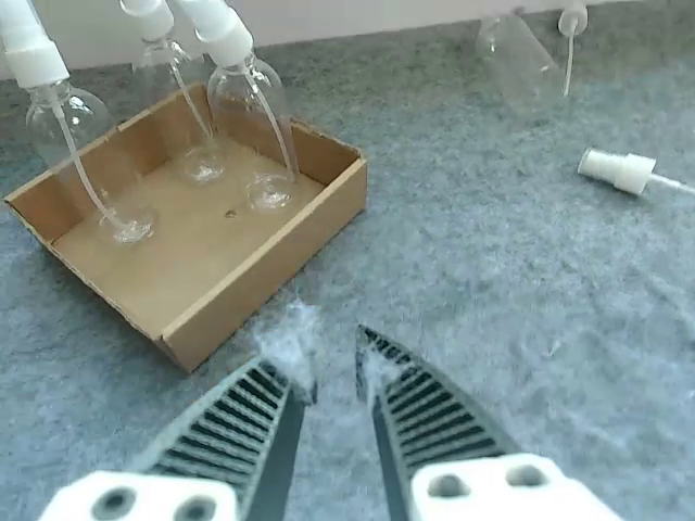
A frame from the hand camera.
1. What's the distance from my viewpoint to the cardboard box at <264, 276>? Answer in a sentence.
The depth of the cardboard box at <264, 276> is 26.9 cm.
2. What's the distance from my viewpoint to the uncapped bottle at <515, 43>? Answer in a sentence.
The depth of the uncapped bottle at <515, 43> is 42.6 cm.
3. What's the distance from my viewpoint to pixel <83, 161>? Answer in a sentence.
The depth of pixel <83, 161> is 26.4 cm.
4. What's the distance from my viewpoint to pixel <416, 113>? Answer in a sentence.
The depth of pixel <416, 113> is 38.1 cm.
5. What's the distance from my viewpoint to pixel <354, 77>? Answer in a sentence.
The depth of pixel <354, 77> is 41.9 cm.
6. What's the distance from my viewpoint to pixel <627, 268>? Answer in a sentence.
The depth of pixel <627, 268> is 27.7 cm.
